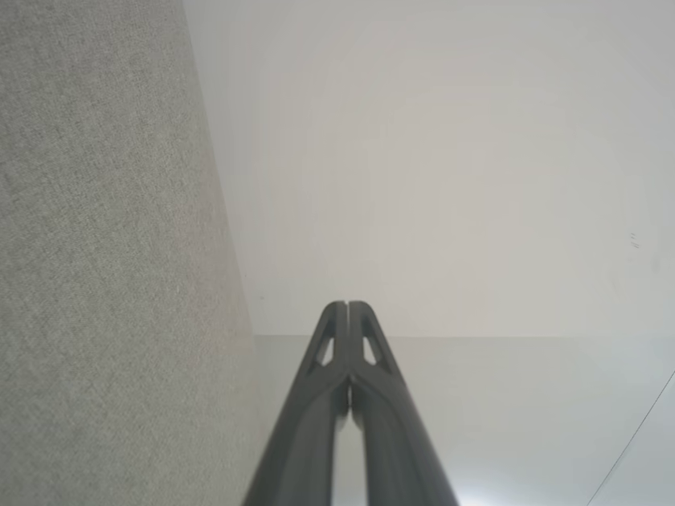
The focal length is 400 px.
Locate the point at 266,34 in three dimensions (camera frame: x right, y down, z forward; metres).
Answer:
(-0.095, -0.291, 0.526)

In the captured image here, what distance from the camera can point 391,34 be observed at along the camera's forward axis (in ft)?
1.659

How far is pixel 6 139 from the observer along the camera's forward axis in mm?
151

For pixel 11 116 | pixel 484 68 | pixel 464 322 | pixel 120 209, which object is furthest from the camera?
pixel 464 322

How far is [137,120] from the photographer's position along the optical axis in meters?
0.242

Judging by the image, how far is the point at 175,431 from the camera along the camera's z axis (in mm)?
290

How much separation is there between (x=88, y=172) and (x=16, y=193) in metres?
0.044

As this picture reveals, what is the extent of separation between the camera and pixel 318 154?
60.4 cm

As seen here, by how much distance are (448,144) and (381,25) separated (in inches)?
7.24

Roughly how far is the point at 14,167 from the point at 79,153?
0.039 meters

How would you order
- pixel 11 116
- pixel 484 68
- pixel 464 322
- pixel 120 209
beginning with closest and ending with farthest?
pixel 11 116 → pixel 120 209 → pixel 484 68 → pixel 464 322

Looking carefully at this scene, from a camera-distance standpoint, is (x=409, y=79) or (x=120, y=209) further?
(x=409, y=79)

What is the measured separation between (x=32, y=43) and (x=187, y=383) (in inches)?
9.42

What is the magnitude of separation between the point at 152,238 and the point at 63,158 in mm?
85

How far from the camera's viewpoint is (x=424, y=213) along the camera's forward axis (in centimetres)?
62.6

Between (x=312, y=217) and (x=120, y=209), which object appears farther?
(x=312, y=217)

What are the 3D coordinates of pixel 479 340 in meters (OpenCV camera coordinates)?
(0.269, 0.166, 0.743)

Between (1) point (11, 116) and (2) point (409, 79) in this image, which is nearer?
(1) point (11, 116)

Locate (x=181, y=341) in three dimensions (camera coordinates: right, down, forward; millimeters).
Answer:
(-115, 66, 298)

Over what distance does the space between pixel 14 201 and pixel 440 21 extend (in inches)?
19.78

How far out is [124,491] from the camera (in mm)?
229

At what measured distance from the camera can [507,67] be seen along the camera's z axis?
506 millimetres

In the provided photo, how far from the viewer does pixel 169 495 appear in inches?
11.06
